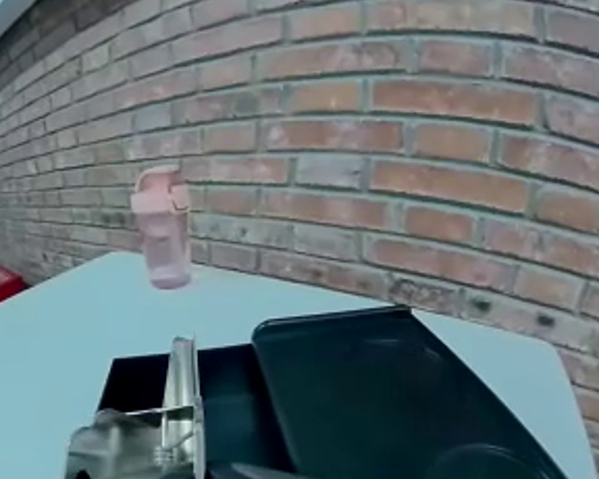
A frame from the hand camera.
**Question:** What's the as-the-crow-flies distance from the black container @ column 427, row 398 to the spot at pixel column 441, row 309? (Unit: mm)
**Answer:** 391

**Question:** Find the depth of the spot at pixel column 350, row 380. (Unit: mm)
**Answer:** 202

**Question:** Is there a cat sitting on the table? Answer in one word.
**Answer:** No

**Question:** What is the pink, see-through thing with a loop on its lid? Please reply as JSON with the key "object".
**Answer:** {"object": "water bottle"}

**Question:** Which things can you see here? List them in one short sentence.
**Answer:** I can see a bottle, a dark container with a lid or flap, a pale tabletop, a brick wall and part of a metal gripper.

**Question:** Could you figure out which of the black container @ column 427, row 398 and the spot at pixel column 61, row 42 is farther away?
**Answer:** spot at pixel column 61, row 42

